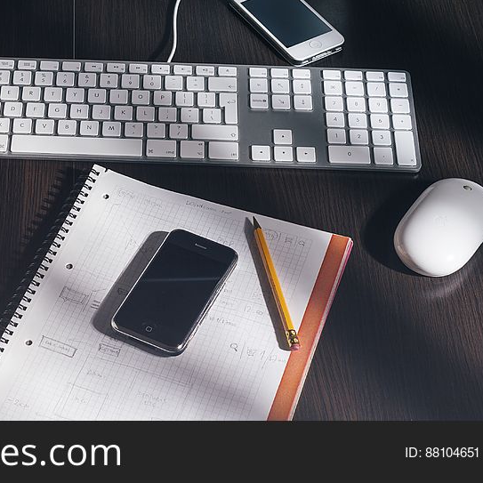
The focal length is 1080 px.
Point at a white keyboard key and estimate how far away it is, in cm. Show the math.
Location: (76, 146)
Edge pixels: (12, 144), (141, 148)
Apparent size = √((141 − 12)² + (148 − 144)²) = 129 px
True size ≈ 10.9 cm
Depth = focal length × true size ÷ apparent size = 1080 × 10.9 ÷ 129 = 91.3 cm
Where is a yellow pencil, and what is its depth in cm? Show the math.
Location: (277, 288)
Edge pixels: (253, 219), (294, 350)
Apparent size = √((294 − 253)² + (350 − 219)²) = 137 px
True size ≈ 10.5 cm
Depth = focal length × true size ÷ apparent size = 1080 × 10.5 ÷ 137 = 82.8 cm
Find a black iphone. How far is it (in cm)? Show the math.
Location: (174, 292)
Edge pixels: (137, 340), (213, 242)
Apparent size = √((213 − 137)² + (340 − 242)²) = 124 px
True size ≈ 9.5 cm
Depth = focal length × true size ÷ apparent size = 1080 × 9.5 ÷ 124 = 82.7 cm
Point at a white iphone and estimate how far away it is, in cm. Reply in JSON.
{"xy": [285, 20], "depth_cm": 99.3}
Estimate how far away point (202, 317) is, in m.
0.81
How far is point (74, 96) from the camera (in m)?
0.93
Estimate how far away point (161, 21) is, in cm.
101.2
